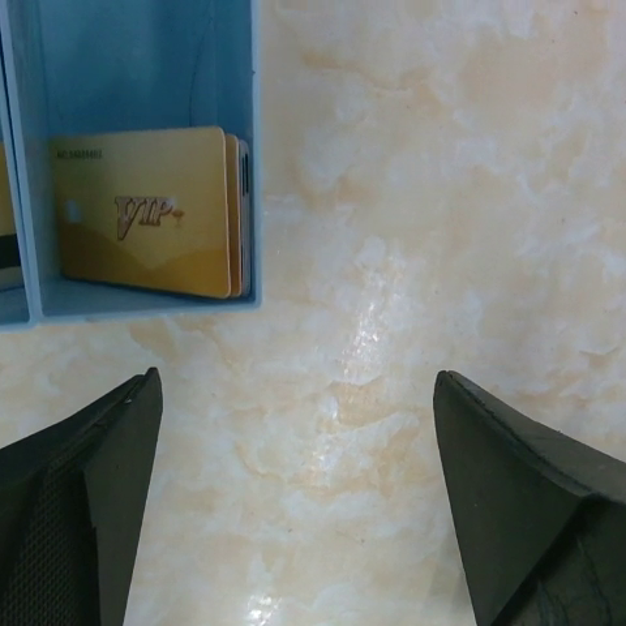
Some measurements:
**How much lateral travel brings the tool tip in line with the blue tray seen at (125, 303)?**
Left by 5.9 cm.

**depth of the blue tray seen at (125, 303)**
19.5 cm.

